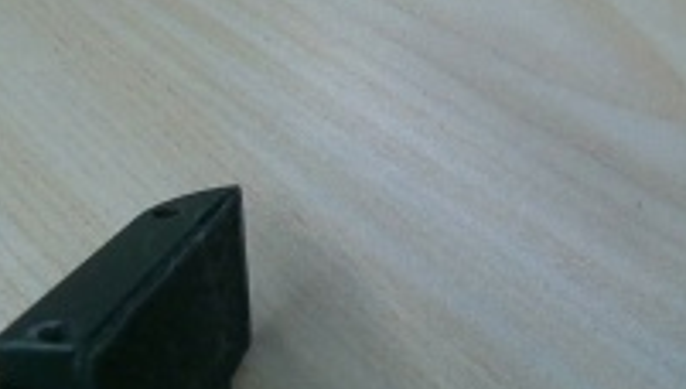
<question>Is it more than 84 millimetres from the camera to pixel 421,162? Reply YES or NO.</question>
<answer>YES</answer>
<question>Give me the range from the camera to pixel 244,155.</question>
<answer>That's 121 millimetres.</answer>
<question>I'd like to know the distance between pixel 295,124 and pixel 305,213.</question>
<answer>Straight line: 16 millimetres.</answer>
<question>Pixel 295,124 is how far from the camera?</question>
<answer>122 millimetres or so.</answer>
